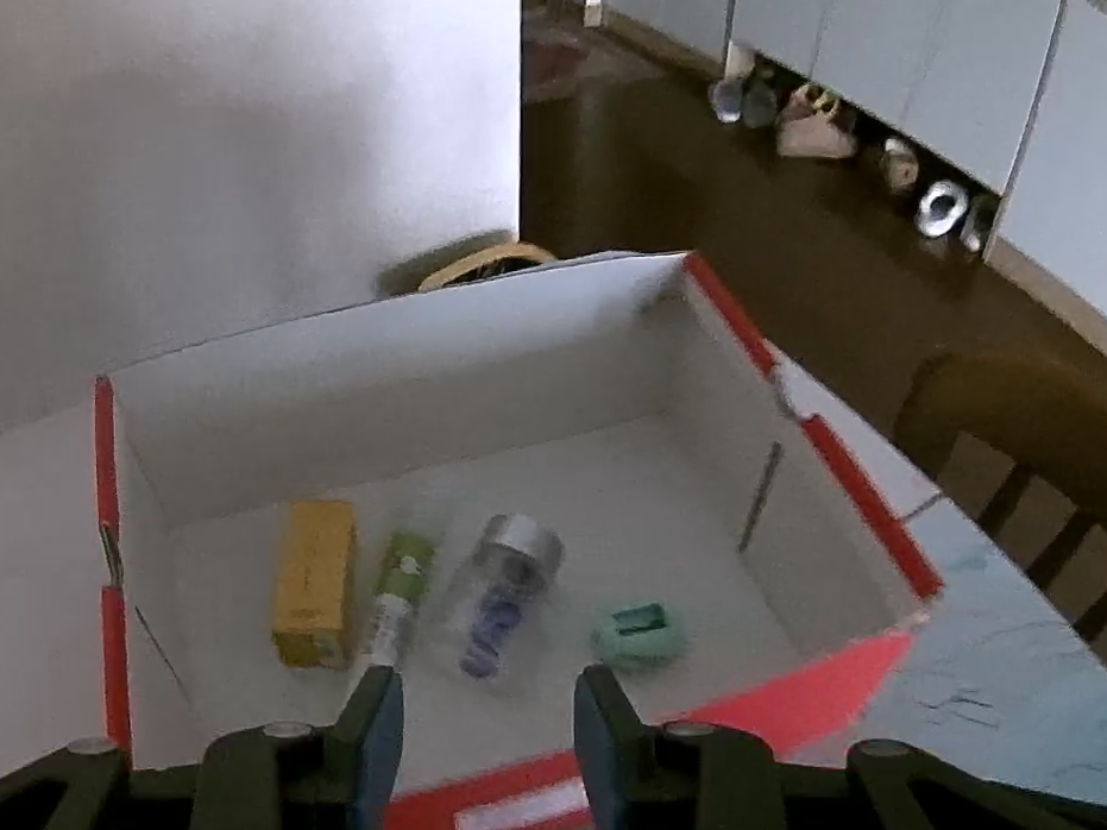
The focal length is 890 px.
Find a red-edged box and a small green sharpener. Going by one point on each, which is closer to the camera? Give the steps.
Red-edged box: pixel (809, 683), depth ≈ 26.4 cm
Small green sharpener: pixel (639, 637), depth ≈ 35.5 cm
Compare the depths: 26.4 < 35.5
Answer: red-edged box
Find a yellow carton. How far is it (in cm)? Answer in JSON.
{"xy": [315, 584], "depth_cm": 35.9}
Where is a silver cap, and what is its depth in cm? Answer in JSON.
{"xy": [522, 541], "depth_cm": 36.7}
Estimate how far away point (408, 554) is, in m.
0.39
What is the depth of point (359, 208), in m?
1.22
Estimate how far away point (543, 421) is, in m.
0.44
